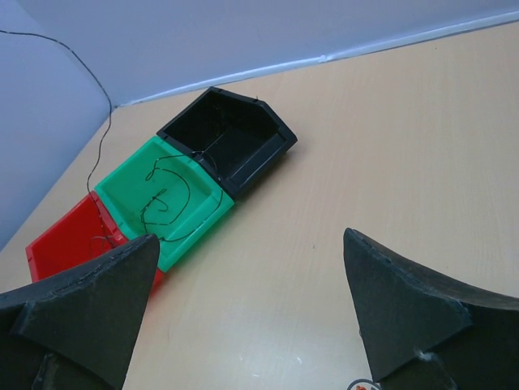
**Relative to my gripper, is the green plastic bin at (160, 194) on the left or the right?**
Left

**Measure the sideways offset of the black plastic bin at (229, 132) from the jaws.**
Left 4.5 cm

